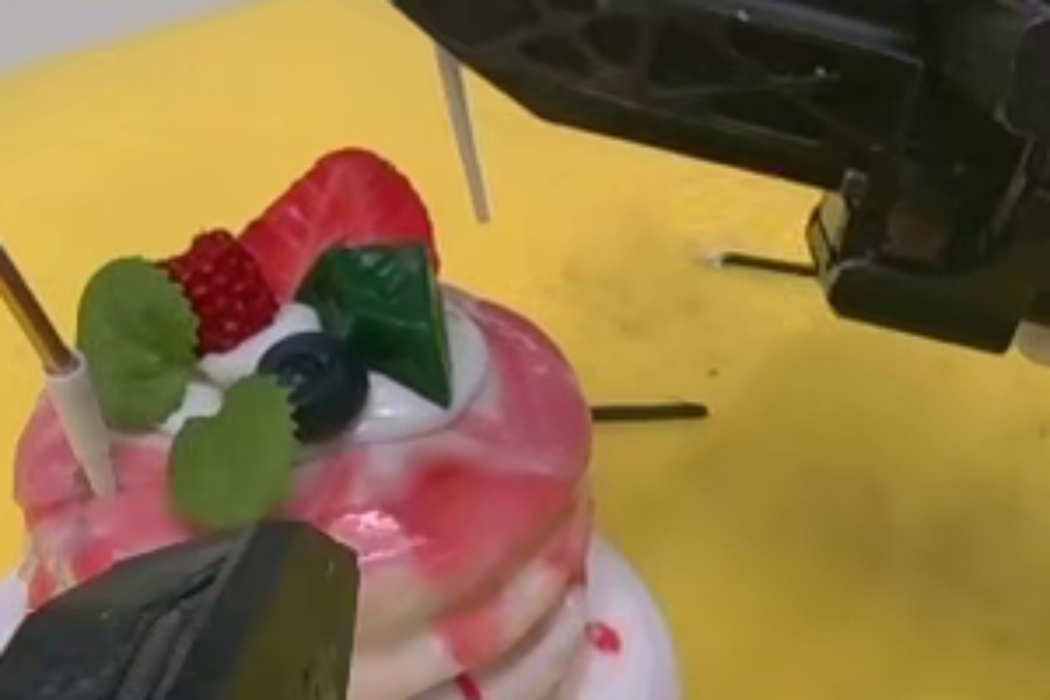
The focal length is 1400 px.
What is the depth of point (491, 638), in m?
0.197
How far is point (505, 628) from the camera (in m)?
0.199
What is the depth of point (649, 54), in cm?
19.5
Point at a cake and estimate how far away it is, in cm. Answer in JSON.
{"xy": [295, 372], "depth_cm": 18.3}
